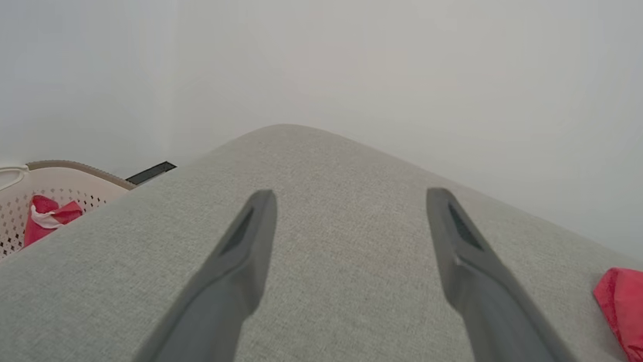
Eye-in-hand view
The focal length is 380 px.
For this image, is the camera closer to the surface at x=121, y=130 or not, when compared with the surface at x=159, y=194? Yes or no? No.
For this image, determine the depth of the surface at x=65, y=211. Approx. 698 millimetres.
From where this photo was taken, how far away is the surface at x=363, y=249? Approx. 323 millimetres.
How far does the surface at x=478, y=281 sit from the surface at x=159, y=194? Approx. 337 millimetres.
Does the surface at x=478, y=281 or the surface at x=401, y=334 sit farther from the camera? The surface at x=401, y=334.
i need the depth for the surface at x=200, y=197 Approx. 358 millimetres.
